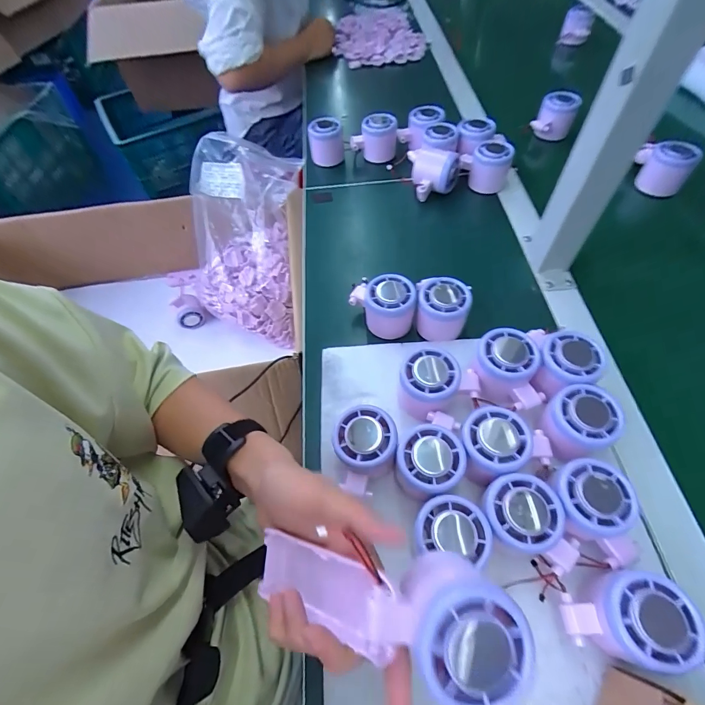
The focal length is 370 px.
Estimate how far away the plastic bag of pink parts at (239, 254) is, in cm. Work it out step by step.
Edge pixels: (246, 141), (239, 326)
True span ≈ 36.5 cm
Span in pixels = sqrt((246 - 239)^2 + (326 - 141)^2) = 185 px
Distance from the camera = focal length * true span / span in pixels = 370 * 36.5 / 185 = 73.0 cm
